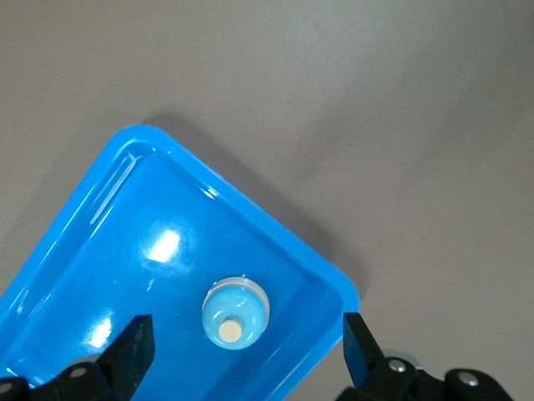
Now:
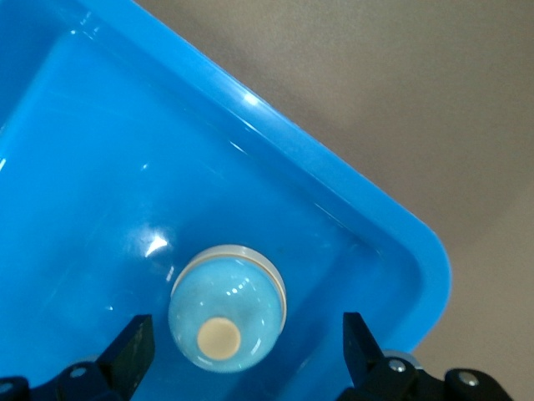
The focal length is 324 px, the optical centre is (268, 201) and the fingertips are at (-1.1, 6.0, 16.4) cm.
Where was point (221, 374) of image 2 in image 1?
[230, 350]
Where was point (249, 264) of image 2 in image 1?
[248, 290]
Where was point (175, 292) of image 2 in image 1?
[206, 304]
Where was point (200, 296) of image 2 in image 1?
[220, 308]
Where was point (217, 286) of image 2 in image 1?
[230, 302]
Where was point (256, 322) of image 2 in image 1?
[250, 323]
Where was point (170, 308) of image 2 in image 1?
[203, 312]
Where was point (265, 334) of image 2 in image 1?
[255, 329]
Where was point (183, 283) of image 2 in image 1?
[211, 299]
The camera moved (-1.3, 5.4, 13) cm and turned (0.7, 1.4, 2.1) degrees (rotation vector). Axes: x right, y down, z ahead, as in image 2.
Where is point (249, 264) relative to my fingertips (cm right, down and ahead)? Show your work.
Same point in image 1: (248, 290)
Lens distortion: small
Without the rotation = (248, 290) rotated by (-0.7, -1.4, -2.1) degrees = (243, 295)
Shift in y = 295 - 264 = 31 px
Pixels from centre = 295 - 201 = 94 px
Depth = (focal length * move down - pixels from centre * move ahead) / shift = (324 * 5.4 - 94 * 13) / 31 = (1749.6 - 1222) / 31 = 527.6 / 31 = 17.0 cm
Right of the camera = (x - centre x) * depth / focal length = (249 - 268) * 17.0 / 324 = -1.0 cm
Down from the camera = (y - centre y) * depth / focal length = (264 - 201) * 17.0 / 324 = 3.3 cm
Offset = (right, down, depth) - fingertips = (-1.0, 3.3, 17.0) - (-1.1, 6.0, 16.4) = (0.1, -2.7, 0.6) cm
Between the fingers? no
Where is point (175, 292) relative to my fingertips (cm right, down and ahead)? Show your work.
Same point in image 1: (206, 304)
Lens distortion: small
Without the rotation = (206, 304) rotated by (-0.7, -1.4, -2.1) degrees = (201, 311)
Shift in x = 201 - 175 = 26 px
Pixels from centre = 201 - 268 = -67 px
Depth = (focal length * move right - pixels from centre * move ahead) / shift = (324 * (-1.3) - (-67) * 13) / 26 = (-421.2 - (-871)) / 26 = 449.8 / 26 = 17.3 cm
Right of the camera = (x - centre x) * depth / focal length = (175 - 268) * 17.3 / 324 = -5.0 cm
Down from the camera = (y - centre y) * depth / focal length = (292 - 201) * 17.3 / 324 = 4.9 cm
Offset = (right, down, depth) - fingertips = (-5.0, 4.9, 17.3) - (-1.1, 6.0, 16.4) = (-3.9, -1.1, 0.9) cm
Between the fingers? maybe
